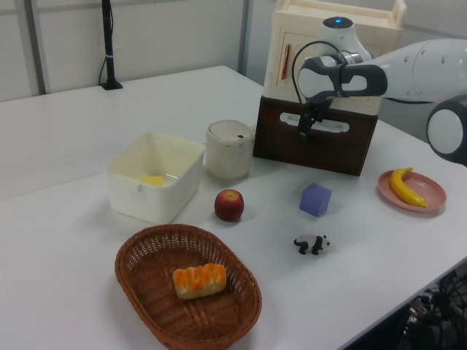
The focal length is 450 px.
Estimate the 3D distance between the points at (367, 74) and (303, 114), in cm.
35.1
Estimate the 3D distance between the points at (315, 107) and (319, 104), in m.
0.014
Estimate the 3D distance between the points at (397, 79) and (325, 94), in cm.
17.8
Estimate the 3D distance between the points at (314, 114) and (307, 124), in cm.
3.5
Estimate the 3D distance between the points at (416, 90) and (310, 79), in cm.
24.8
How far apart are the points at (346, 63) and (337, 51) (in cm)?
6.7
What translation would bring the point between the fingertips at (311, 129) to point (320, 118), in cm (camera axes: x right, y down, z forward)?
3.0, -3.3, 1.2
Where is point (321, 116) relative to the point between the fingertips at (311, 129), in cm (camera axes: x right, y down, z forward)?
3.1, -3.9, 0.5
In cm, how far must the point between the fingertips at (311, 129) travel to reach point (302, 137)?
5.6
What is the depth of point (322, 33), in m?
1.028
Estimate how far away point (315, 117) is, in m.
1.212
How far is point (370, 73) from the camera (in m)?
0.833
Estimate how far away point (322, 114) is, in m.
1.290
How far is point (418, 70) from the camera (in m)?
0.765
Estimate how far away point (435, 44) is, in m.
0.757
